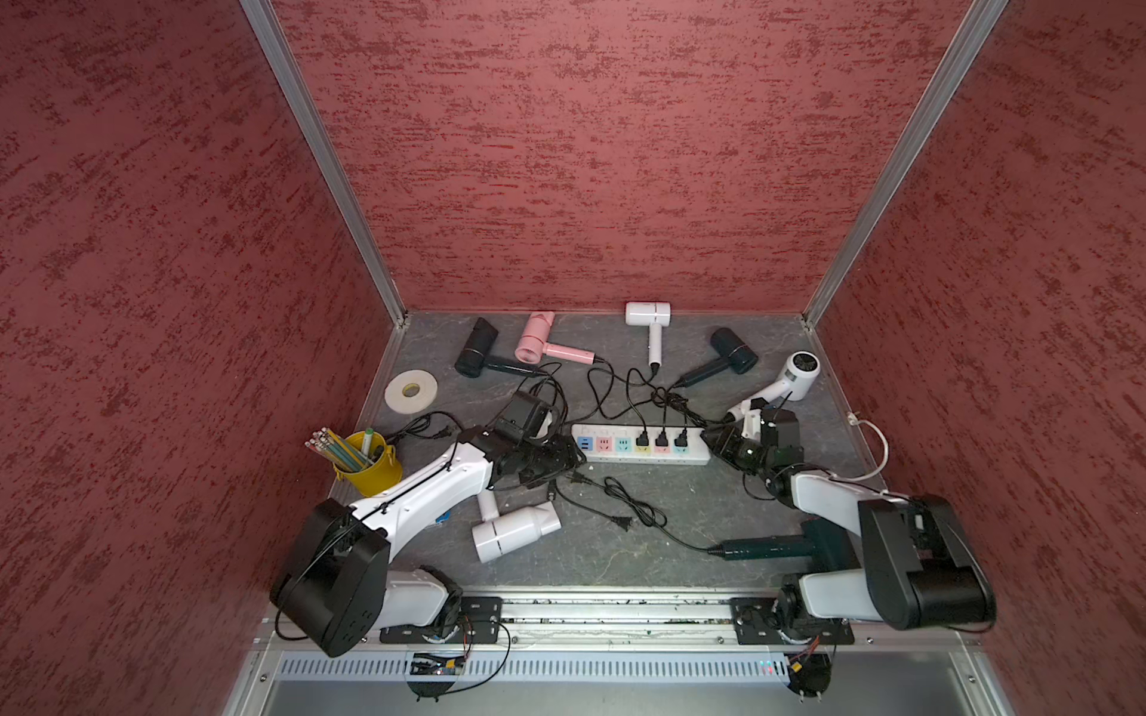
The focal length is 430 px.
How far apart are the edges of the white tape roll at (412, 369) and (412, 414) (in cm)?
12.3
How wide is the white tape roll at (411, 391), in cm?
12.2
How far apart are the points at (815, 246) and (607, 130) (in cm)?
60.5
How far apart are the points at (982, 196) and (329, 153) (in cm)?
122.4
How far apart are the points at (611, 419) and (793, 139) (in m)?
0.709
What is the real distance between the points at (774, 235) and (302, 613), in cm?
112.0
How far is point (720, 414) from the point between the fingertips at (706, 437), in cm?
10.8
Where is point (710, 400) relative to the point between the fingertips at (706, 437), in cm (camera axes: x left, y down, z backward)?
-4.2, -6.8, -11.5
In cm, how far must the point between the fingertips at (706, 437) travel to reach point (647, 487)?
16.7
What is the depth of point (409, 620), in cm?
58.5
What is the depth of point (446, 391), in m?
1.067
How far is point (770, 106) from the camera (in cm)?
83.4
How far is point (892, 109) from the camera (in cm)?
84.6
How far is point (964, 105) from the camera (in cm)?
77.5
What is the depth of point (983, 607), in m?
0.429
